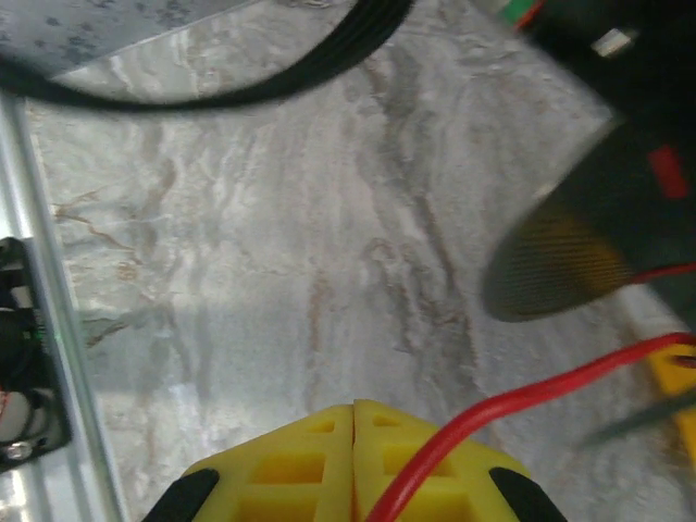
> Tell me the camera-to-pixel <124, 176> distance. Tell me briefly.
Maybe 16.3 inches.
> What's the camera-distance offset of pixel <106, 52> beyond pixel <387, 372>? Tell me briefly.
That's about 4.2 inches.
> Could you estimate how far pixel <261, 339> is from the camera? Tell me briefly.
About 14.6 inches.
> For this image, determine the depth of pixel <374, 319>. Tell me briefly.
I'd say 14.6 inches.
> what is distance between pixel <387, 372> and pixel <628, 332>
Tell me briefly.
roughly 8.2 inches
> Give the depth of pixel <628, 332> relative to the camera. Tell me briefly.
Maybe 14.1 inches.
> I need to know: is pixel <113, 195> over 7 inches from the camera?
yes
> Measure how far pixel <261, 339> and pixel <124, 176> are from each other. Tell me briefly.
Roughly 8.4 inches in a straight line.
